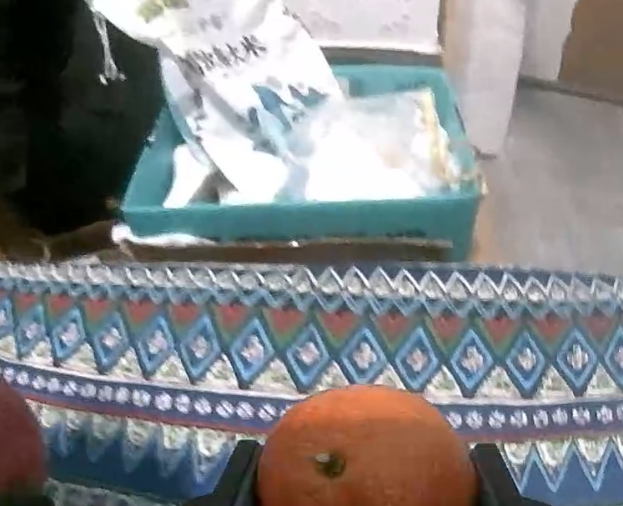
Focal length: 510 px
Which is nearer in depth, pixel (452, 465) or pixel (356, 181)?
pixel (452, 465)
How far is pixel (384, 107) from me, looking through this camera? Use m. Digits only.
0.456
How far does pixel (210, 87) lie from the point of view of this shot? Use m. Digits only.
0.508
the depth at pixel (56, 31)? Use m. Digits only.
0.559
Please report the distance between the lens and pixel (27, 266). Use m. Digits only.
0.395
In the actual world, pixel (452, 465) is how far from pixel (27, 266)? Use m. Digits only.
0.410
